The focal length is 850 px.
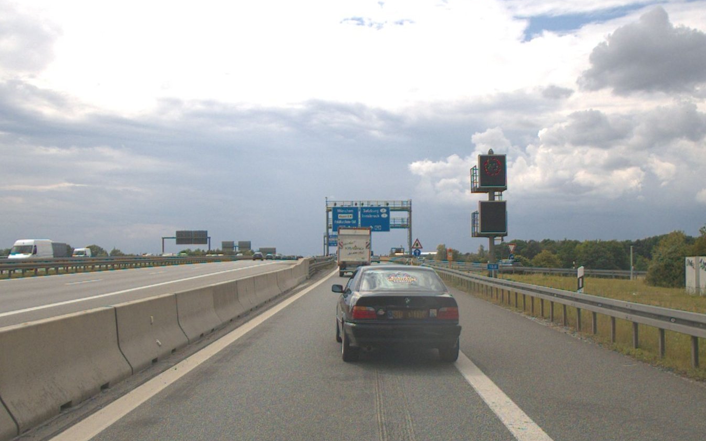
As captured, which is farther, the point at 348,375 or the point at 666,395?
the point at 348,375

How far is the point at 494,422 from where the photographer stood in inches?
302

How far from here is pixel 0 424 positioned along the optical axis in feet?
22.0

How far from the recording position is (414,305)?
10961 mm

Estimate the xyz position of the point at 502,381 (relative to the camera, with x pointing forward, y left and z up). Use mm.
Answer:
(10330, -1836, -1876)

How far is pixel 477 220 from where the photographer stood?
44250mm

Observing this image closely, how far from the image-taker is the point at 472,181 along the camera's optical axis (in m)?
45.8

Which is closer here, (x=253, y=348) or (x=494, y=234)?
(x=253, y=348)

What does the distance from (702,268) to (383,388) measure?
112 feet

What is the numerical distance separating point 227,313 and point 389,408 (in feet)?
34.1

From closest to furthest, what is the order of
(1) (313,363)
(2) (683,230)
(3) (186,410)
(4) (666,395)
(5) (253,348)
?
(3) (186,410)
(4) (666,395)
(1) (313,363)
(5) (253,348)
(2) (683,230)

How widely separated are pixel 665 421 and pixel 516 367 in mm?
3752

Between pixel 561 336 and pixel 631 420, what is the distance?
862cm

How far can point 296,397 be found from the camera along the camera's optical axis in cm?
906

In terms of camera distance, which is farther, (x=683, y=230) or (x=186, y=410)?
(x=683, y=230)

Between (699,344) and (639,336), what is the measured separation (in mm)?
1024

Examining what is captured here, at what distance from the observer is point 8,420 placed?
6.79 meters

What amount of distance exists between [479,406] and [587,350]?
5.99 meters

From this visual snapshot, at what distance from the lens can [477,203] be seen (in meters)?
43.4

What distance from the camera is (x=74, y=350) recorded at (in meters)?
8.80

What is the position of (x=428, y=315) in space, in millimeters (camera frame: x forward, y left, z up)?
(10995, -977, -1175)

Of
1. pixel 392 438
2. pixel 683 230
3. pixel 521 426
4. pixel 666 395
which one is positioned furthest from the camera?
pixel 683 230

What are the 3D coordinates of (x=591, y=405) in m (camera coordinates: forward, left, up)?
(8.64, -2.44, -1.81)
